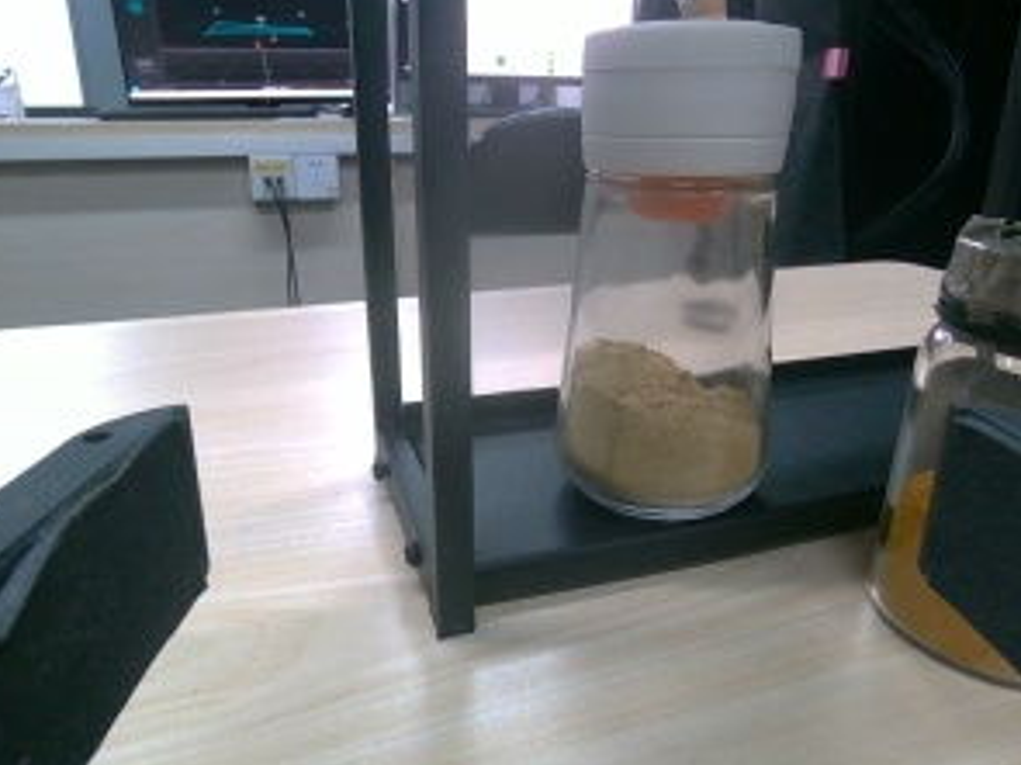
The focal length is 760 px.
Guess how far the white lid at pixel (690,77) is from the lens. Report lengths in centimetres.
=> 18.2 centimetres.
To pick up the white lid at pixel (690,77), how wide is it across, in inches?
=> 1.4 inches.
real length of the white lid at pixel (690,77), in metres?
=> 0.054 metres.
